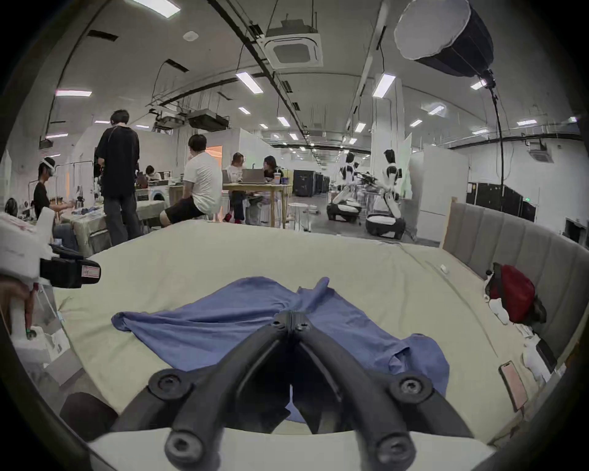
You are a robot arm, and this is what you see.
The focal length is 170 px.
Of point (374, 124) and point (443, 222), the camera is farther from point (374, 124).
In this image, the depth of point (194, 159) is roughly 146 cm.
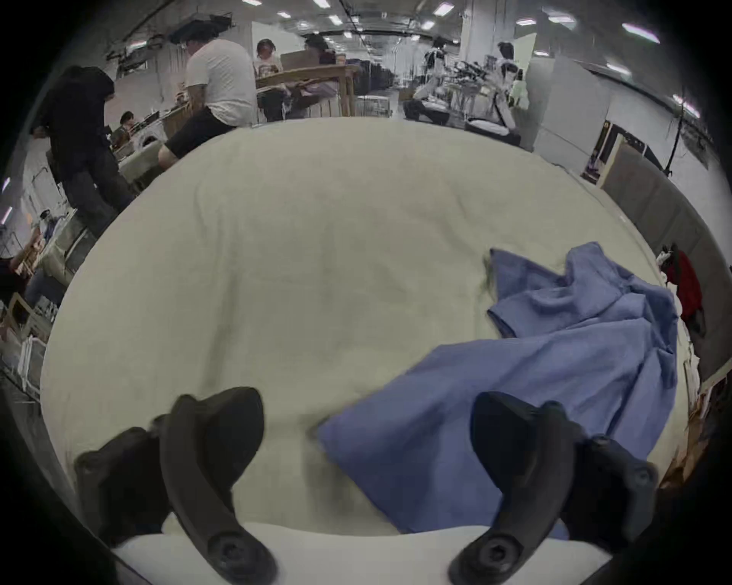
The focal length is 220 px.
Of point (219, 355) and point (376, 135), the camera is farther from point (376, 135).
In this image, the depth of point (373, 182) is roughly 29 cm.
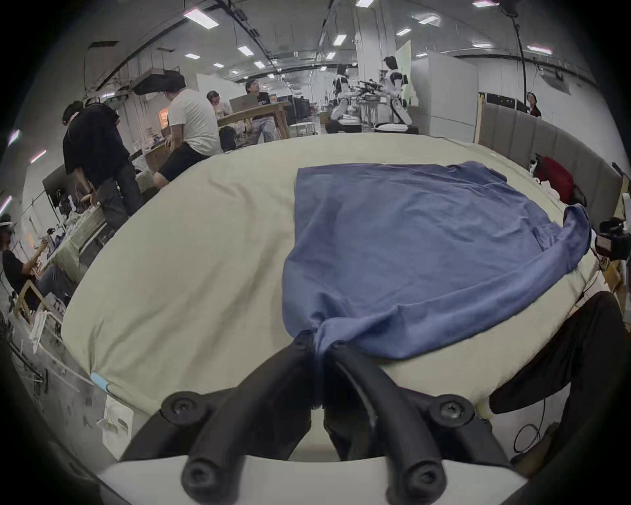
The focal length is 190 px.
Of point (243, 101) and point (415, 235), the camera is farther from point (243, 101).
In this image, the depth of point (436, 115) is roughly 209 cm.
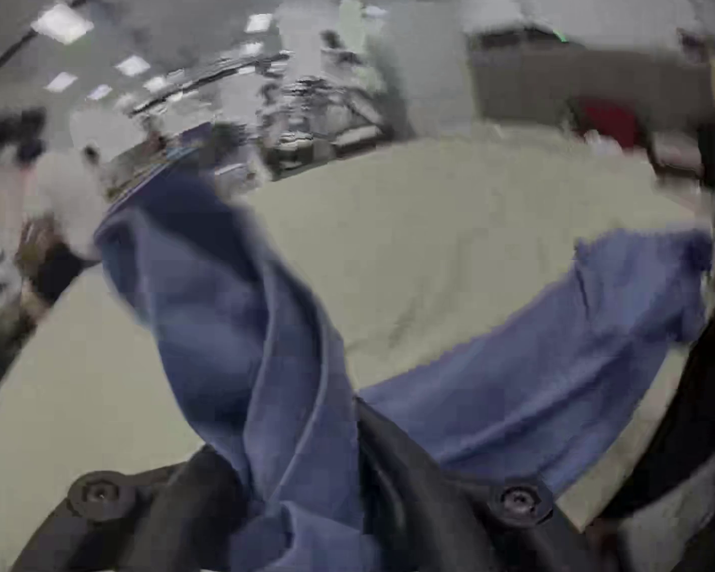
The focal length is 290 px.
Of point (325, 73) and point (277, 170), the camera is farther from point (277, 170).
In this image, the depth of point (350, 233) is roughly 51 cm.
